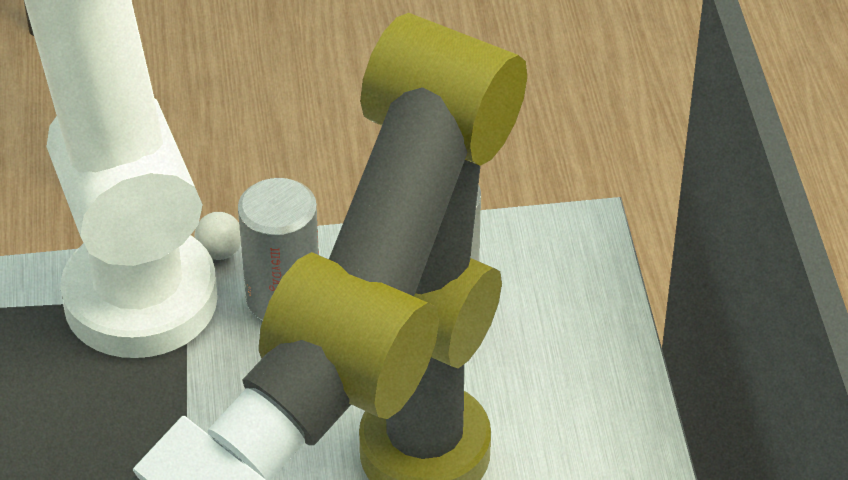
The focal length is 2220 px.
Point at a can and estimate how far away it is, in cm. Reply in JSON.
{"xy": [274, 235], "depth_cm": 185.0}
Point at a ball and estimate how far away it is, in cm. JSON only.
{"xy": [219, 235], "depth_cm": 195.9}
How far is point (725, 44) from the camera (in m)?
1.83
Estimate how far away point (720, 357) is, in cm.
196.3
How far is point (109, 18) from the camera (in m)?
1.67
